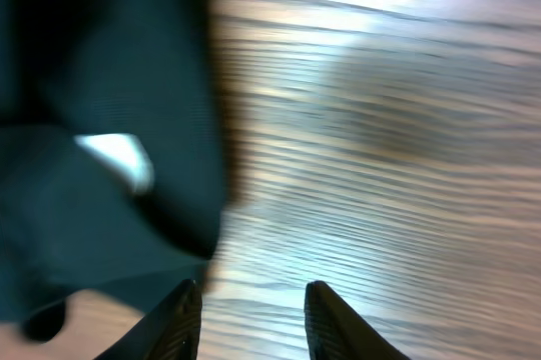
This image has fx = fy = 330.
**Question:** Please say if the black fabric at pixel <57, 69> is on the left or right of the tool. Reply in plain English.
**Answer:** I'm going with left.

